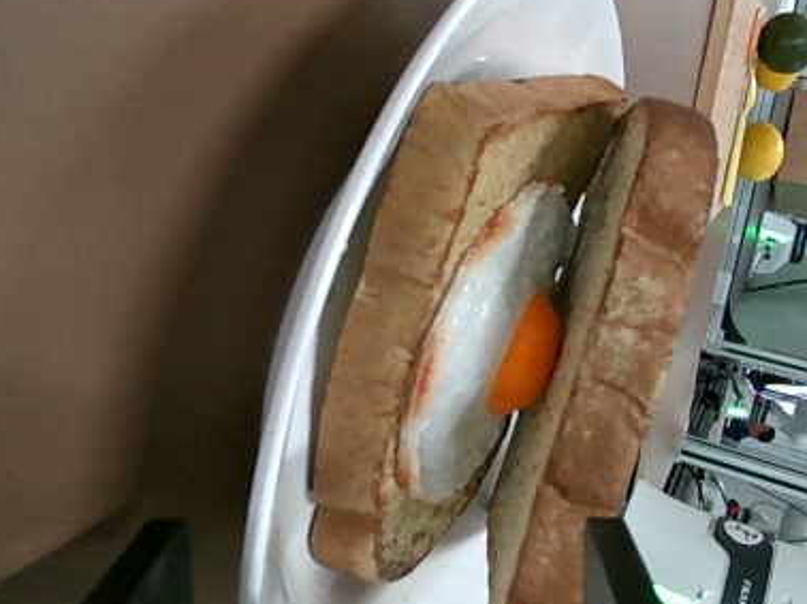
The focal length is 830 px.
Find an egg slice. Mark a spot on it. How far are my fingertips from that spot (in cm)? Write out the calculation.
Where the fingertips would meet: at (388, 548), depth ≈ 16.4 cm
Egg slice: at (455, 355), depth ≈ 18.5 cm
Ahead = object depth − fingertip depth = 18.5 − 16.4 = 2.1 cm
Right of the fingertips ≈ 1.4 cm
Down from the fingertips ≈ -3.6 cm
Total distance = √(ahead² + right² + down²) = √(2.1² + 1.4² + (-3.6)²) = 4.4 cm
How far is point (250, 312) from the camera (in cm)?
16.9
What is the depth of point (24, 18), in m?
0.108
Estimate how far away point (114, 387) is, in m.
0.138
